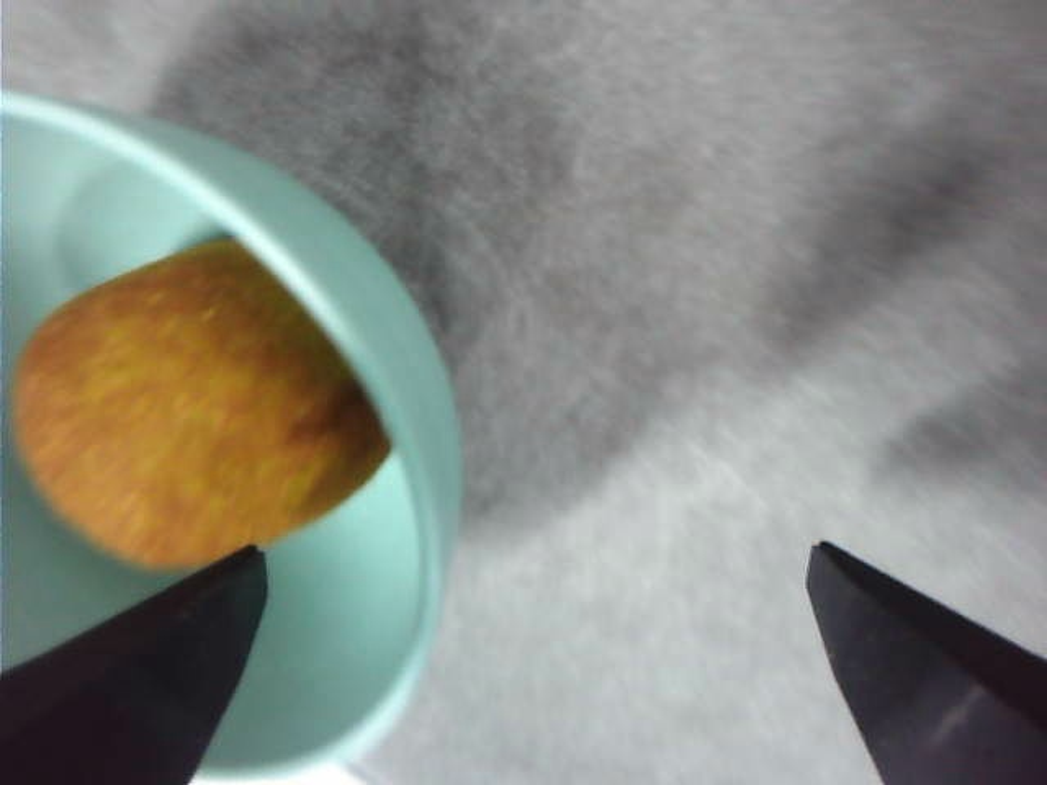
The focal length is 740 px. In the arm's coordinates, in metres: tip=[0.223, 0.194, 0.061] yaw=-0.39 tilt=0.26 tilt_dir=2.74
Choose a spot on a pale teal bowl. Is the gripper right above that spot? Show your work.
Pale teal bowl: at (107, 192)
Going straight down, the gripper lands at: (586, 469)
Error right in the image ~ -0.085 m
Error up in the image ~ 0.056 m
Image right, in the arm's axes = (cos(yaw), sin(yaw)) = (cos(-0.39), sin(-0.39)) = (0.925, -0.380)
Image up, in the arm's axes = (-sin(yaw), cos(yaw)) = (0.380, 0.925)
Move = error right * image right + error up * image up = -0.085 * (0.925, -0.380) + 0.056 * (0.380, 0.925) = (-0.057, 0.084) m
Target = tip + move = (0.223, 0.194) + (-0.057, 0.084) = (0.166, 0.278) m
Length of the move = sqrt((-0.057)**2 + 0.084**2) = 0.102 m
Lined up (within 0.02 m)? 0.102 >= 0.02, so no
